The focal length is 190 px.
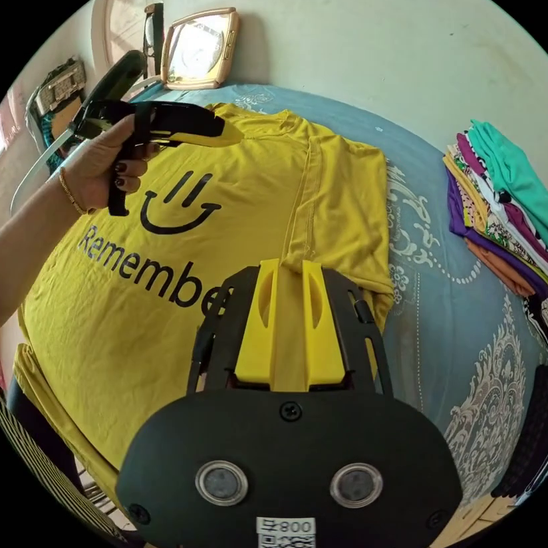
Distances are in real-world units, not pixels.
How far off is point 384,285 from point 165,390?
265mm

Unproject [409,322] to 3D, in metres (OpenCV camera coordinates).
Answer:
(0.168, 0.063, 0.191)

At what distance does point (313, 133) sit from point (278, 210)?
0.23 m

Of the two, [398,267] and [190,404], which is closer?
[190,404]

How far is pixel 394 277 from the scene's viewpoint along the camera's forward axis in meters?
0.21

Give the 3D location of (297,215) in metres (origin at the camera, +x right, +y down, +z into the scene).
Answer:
(0.031, -0.078, 0.239)

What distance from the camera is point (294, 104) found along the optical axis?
412 mm

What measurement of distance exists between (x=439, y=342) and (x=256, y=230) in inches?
11.43

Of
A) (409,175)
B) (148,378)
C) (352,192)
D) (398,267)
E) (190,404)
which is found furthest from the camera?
(409,175)

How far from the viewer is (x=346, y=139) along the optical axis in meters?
0.33

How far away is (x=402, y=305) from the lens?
200 mm

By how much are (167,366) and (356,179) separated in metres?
0.38

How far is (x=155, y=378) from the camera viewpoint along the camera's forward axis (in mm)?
158

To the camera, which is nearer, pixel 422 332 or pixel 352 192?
pixel 422 332

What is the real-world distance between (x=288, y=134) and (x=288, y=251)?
28.7 centimetres

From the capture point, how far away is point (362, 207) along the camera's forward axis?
0.25 m

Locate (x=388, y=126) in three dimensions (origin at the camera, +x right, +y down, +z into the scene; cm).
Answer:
(35.5, -46.5, 40.3)

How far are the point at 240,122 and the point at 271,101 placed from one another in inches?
7.21

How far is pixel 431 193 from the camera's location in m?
0.30

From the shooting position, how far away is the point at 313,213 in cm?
23.8

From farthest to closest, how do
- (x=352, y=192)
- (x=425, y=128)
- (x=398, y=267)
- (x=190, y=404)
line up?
(x=425, y=128) > (x=352, y=192) > (x=398, y=267) > (x=190, y=404)

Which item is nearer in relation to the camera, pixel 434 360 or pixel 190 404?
pixel 190 404

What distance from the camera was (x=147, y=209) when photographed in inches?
9.59
